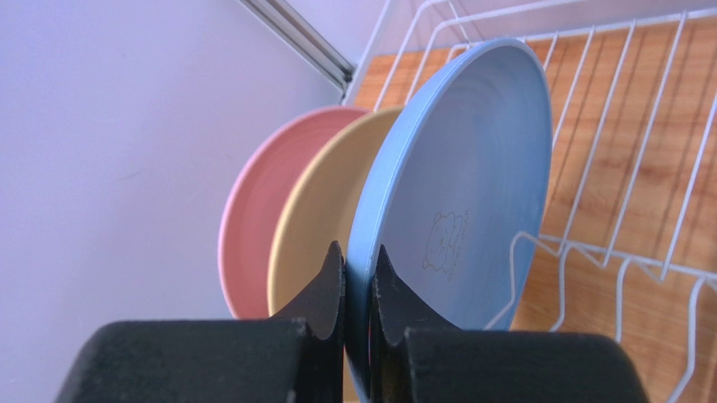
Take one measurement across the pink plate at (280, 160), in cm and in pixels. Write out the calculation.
Actual size ≈ 14.0 cm
Edge pixels: (226, 300), (320, 108)
Size in the image = √((320 - 226)² + (300 - 108)²) = 214 px
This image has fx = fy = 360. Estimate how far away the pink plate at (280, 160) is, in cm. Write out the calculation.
Distance from the camera = focal length × actual size / size in the image = 360 × 14.0 / 214 = 23.6 cm
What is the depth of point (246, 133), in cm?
50.3
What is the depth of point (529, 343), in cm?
3.2
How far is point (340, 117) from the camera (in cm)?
26.4
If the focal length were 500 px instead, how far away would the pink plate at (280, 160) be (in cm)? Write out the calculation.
Distance from the camera = focal length × actual size / size in the image = 500 × 14.0 / 214 = 32.7 cm
